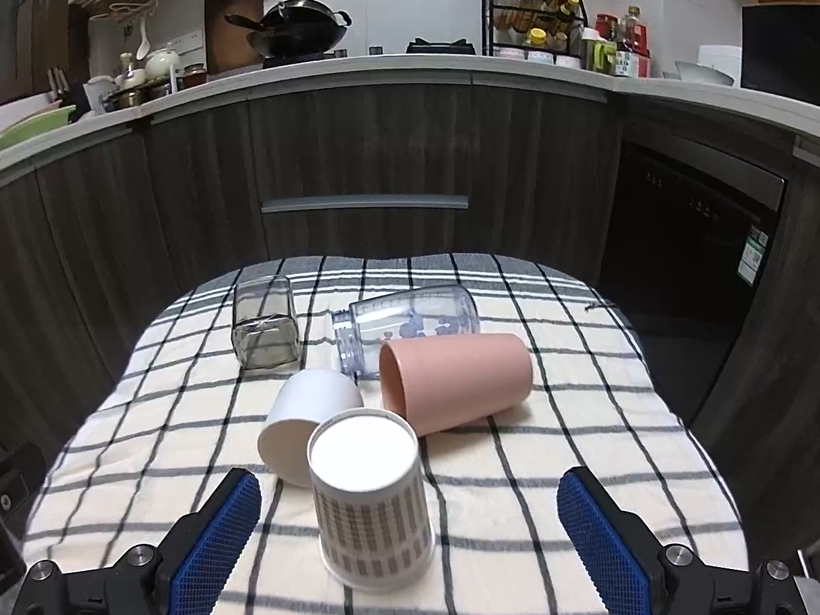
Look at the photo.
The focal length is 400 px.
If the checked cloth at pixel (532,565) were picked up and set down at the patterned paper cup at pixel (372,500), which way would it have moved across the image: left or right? Left.
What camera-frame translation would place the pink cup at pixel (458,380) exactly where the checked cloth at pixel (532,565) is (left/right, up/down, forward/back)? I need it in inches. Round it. Right 2 in, down 4 in, back 2 in.
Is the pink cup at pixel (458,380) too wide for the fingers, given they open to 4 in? No.
